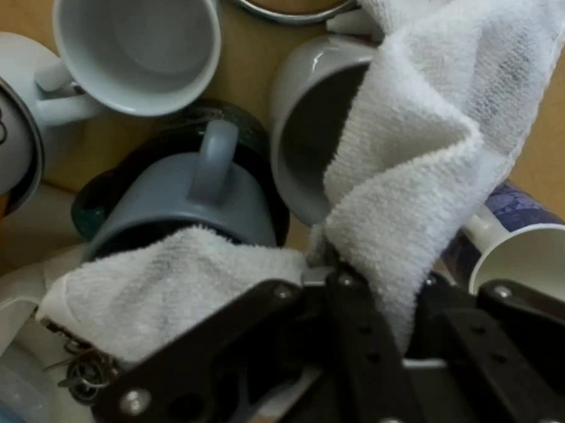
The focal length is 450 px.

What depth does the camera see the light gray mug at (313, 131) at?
about 31.9 centimeters
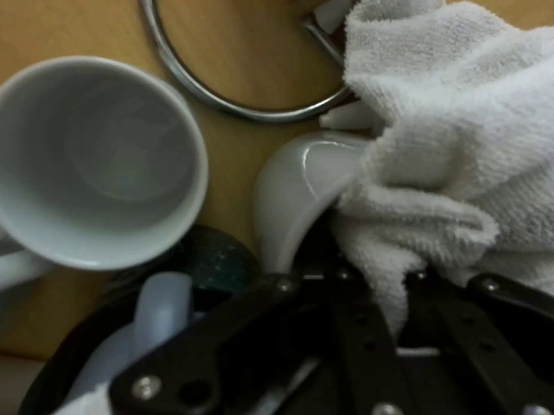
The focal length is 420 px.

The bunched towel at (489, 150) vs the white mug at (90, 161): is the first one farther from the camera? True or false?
false
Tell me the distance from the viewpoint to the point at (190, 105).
about 22.7 centimeters
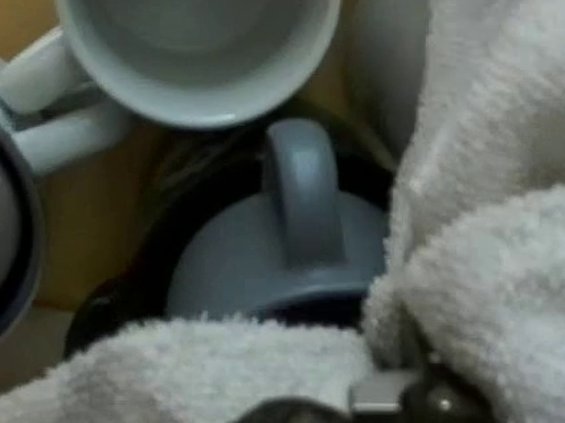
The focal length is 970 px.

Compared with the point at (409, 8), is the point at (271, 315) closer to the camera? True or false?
true
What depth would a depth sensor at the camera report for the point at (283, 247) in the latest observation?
about 24.4 centimeters
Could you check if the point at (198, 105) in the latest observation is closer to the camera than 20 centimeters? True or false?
false
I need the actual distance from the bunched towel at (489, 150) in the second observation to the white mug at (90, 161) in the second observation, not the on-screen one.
about 18.7 centimeters
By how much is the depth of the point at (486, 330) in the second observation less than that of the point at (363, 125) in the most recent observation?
27.0 centimeters
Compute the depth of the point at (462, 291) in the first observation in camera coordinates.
about 12.9 centimeters
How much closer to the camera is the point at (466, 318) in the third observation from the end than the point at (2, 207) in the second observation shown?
4.3 centimeters
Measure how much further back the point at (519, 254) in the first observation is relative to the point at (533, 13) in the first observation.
about 18.7 centimeters
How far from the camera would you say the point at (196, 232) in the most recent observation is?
about 28.6 centimeters
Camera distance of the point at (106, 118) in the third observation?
about 28.7 centimeters
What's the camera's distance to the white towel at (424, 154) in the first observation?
about 13.5 centimeters
